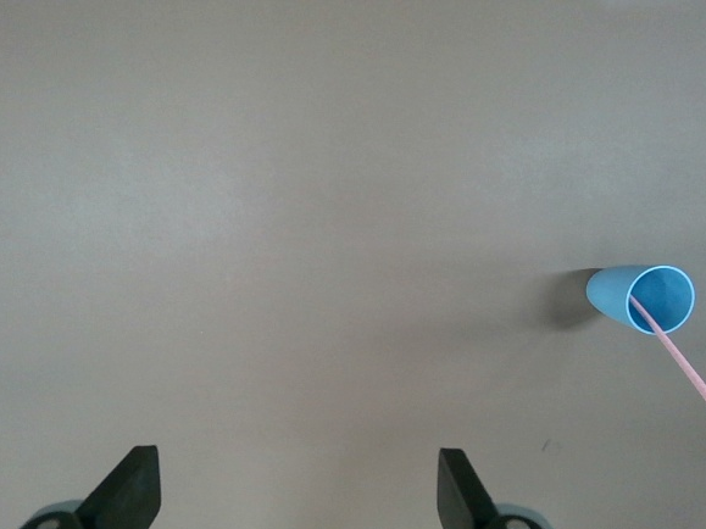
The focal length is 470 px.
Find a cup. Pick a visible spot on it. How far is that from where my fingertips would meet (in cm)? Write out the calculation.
Where the fingertips would meet: at (298, 476), depth: about 16.4 cm
Cup: at (645, 301), depth: about 58.7 cm
Ahead = object depth - fingertip depth = 58.7 - 16.4 = 42.3 cm
Right of the fingertips: about 40.8 cm
Down from the fingertips: about -5.7 cm
Distance = sqrt(ahead^2 + right^2 + down^2) = sqrt(42.3^2 + 40.8^2 + (-5.7)^2) = 59.0 cm
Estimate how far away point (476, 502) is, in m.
0.118
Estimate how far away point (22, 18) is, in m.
0.565
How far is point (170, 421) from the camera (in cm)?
64.1
